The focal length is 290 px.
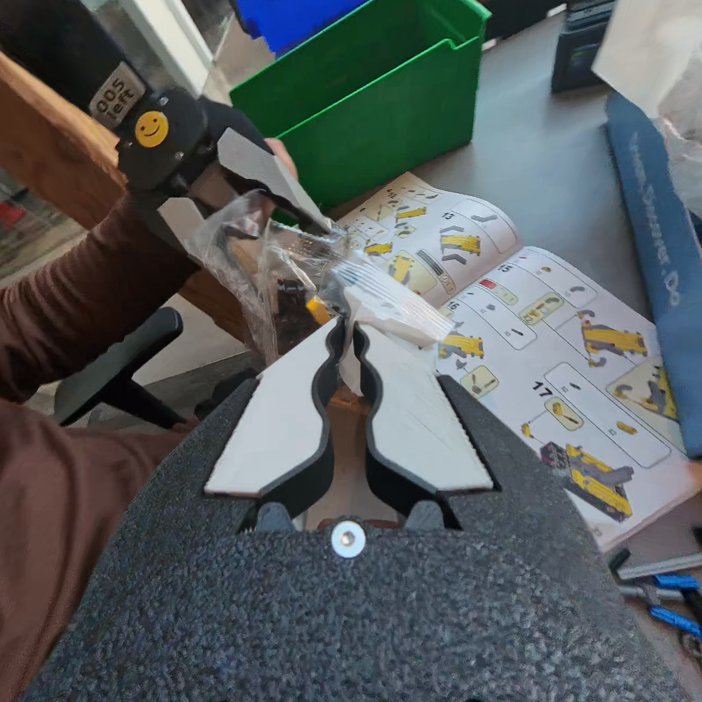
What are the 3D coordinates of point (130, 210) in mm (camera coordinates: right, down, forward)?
(-213, -135, 285)

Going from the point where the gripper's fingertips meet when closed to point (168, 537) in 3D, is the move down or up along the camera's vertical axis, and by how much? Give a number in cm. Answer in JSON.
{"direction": "down", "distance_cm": 4.9}

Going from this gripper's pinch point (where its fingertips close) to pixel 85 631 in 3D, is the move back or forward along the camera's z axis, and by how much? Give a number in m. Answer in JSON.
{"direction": "back", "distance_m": 0.109}

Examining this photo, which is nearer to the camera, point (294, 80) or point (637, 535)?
point (637, 535)

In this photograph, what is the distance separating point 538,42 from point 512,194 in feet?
0.888

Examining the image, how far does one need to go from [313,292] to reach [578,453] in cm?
18.4

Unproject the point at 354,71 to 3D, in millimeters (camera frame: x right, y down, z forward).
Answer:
(5, -392, 412)

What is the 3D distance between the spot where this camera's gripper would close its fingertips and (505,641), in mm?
126

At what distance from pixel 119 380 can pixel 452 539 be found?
20.83 inches

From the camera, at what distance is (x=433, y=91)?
0.284m

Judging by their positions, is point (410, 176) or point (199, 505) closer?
point (199, 505)

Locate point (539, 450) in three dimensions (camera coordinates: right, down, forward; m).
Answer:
(0.119, 0.063, 0.186)

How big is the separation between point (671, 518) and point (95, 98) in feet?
1.334

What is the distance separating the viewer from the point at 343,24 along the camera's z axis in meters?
0.374

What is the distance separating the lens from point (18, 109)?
475 mm

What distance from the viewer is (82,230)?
287.8 cm

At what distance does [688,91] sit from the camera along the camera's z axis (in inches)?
6.42

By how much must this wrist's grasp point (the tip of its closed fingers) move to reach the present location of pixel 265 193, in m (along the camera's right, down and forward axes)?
(-0.058, -0.093, 0.048)

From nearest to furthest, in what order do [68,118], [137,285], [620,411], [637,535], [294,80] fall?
[637,535]
[620,411]
[137,285]
[294,80]
[68,118]

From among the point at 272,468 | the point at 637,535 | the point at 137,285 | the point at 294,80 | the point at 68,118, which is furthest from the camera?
the point at 68,118

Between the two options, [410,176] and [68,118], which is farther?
[68,118]

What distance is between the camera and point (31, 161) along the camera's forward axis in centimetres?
53.5

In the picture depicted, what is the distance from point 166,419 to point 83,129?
54.2 cm

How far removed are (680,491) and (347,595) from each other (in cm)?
21.0

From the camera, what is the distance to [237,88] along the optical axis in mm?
409

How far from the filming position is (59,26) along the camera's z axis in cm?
14.2

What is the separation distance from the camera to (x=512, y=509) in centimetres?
6.0
